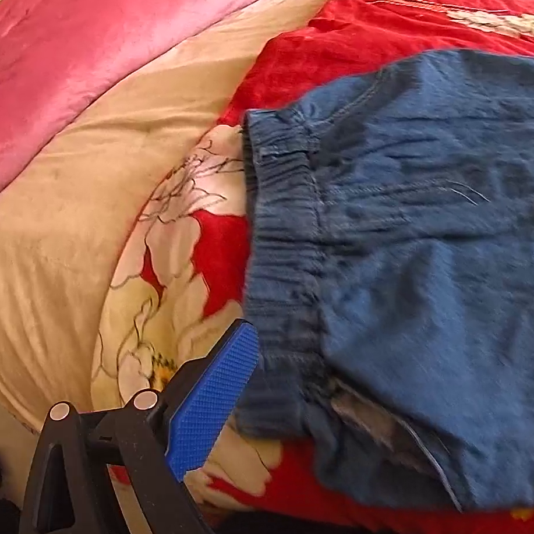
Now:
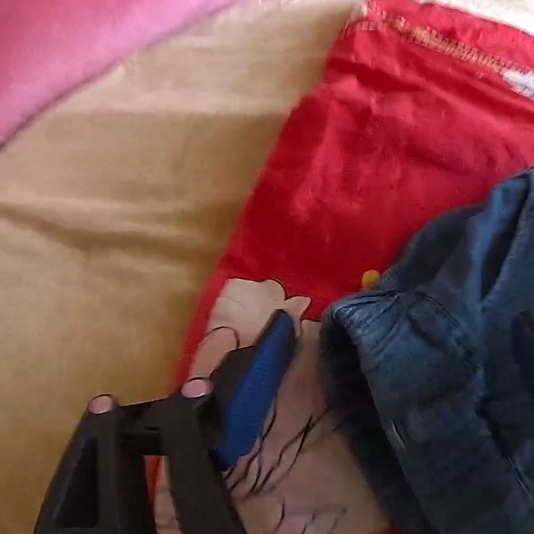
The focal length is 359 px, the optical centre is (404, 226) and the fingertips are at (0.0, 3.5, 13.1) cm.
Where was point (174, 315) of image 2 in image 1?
[187, 146]
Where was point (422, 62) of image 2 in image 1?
[372, 12]
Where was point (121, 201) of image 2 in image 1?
[169, 106]
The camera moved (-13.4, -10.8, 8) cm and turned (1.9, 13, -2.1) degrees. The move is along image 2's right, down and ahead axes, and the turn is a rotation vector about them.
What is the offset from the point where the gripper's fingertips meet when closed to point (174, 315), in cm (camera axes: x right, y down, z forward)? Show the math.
Match in image 1: (187, 146)
Lens distortion: too large to triangulate
Depth by eye ≈ 13.2 cm
Right of the camera ≈ -10.3 cm
Down from the camera ≈ 4.0 cm
Offset = (right, down, depth) - fingertips = (-10.3, 4.0, 13.2) - (0.0, 3.5, 13.1) = (-10.3, 0.5, 0.1) cm
Would the fingertips close on that exact spot? no
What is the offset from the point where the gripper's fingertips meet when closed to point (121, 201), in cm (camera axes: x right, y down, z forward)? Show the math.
Match in image 1: (169, 106)
Lens distortion: too large to triangulate
Depth by eye ≈ 15.5 cm
Right of the camera ≈ -16.0 cm
Down from the camera ≈ -1.4 cm
Offset = (right, down, depth) - fingertips = (-16.0, -1.4, 15.5) - (0.0, 3.5, 13.1) = (-16.0, -4.9, 2.4) cm
Would the fingertips close on that exact spot? no
